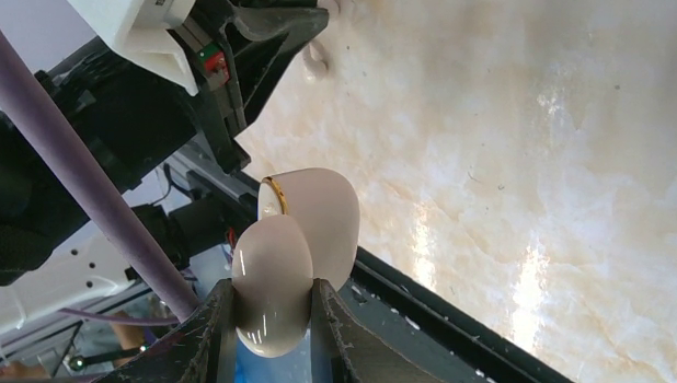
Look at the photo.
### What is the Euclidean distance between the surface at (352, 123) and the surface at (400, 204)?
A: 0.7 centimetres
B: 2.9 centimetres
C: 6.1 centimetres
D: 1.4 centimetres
C

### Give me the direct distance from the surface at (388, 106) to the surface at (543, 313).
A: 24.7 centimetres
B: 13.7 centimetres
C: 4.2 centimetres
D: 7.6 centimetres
B

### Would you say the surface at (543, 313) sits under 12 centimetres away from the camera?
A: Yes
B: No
B

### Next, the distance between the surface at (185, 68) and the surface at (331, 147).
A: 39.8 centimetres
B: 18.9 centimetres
B

